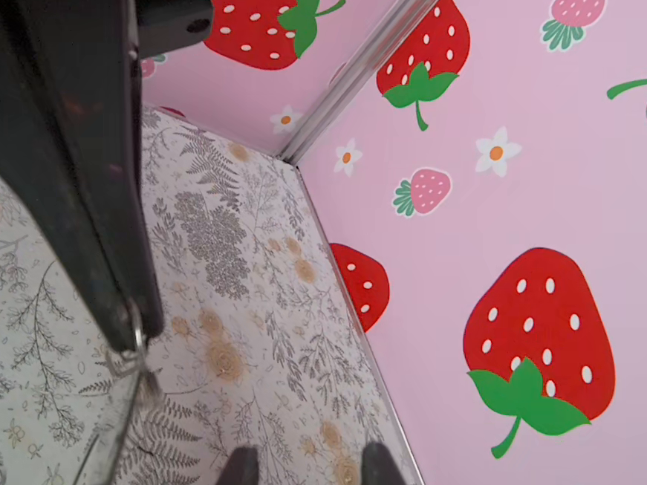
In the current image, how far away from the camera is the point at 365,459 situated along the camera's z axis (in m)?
0.10

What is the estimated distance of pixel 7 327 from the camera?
1.289 feet

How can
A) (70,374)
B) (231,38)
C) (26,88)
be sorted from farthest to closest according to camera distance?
1. (231,38)
2. (70,374)
3. (26,88)

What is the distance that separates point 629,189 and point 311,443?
16.72 inches

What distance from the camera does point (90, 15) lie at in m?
0.09

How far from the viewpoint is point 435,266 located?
698 mm

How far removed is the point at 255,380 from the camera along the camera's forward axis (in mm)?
534

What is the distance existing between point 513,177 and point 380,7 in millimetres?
350

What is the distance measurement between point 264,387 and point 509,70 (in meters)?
0.50

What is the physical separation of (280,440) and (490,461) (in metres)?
0.25

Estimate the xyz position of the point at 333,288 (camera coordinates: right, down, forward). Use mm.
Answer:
(14, 60, 744)

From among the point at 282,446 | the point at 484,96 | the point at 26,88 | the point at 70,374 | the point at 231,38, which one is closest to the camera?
the point at 26,88

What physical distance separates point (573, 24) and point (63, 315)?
653 millimetres

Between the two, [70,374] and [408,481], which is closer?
[70,374]

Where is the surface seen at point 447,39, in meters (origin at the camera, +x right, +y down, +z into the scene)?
(0.189, -0.293, 0.747)

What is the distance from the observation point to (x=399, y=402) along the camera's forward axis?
697mm

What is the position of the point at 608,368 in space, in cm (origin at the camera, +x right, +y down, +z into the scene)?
(29.2, 11.8, 53.7)

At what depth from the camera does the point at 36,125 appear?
0.299 ft

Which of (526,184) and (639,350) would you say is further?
(526,184)

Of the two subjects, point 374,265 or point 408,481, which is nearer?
point 408,481

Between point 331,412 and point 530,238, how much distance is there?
0.30 meters

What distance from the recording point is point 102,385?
0.42m

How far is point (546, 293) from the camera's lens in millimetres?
592
